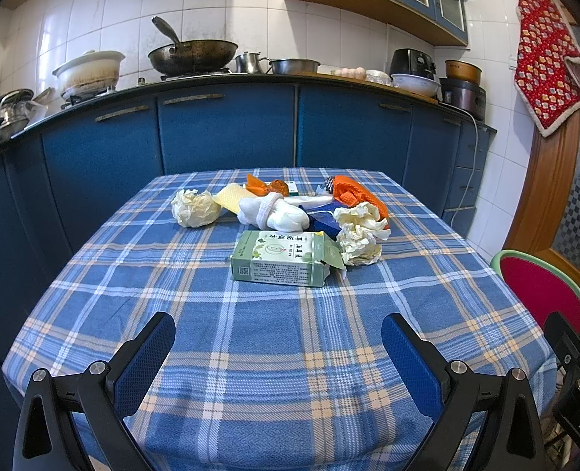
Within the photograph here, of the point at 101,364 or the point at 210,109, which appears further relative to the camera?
the point at 210,109

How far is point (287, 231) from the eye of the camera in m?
0.261

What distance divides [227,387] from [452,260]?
0.278 meters

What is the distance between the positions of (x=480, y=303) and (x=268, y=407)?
223 millimetres

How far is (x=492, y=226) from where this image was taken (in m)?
1.141

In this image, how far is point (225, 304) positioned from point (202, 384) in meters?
0.078

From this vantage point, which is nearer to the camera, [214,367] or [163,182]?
[214,367]

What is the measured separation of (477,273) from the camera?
23.3 centimetres

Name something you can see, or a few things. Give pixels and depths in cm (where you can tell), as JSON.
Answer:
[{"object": "blue plaid table", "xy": [278, 353], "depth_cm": 16.2}, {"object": "orange bag", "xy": [359, 195]}, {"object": "green carton", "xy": [284, 259], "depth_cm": 21.9}]

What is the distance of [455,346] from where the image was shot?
15.5 cm

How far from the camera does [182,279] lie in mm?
229

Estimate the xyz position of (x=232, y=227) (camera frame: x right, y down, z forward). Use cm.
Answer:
(-7.6, -1.0, 32.0)

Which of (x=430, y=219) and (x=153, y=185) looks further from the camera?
(x=153, y=185)

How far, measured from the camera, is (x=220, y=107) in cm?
56.6

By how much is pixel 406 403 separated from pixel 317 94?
0.730m

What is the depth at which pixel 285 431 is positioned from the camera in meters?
0.111

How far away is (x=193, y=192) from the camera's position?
0.997 feet

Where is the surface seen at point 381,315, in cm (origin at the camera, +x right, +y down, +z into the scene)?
(7.8, 6.8, 19.3)
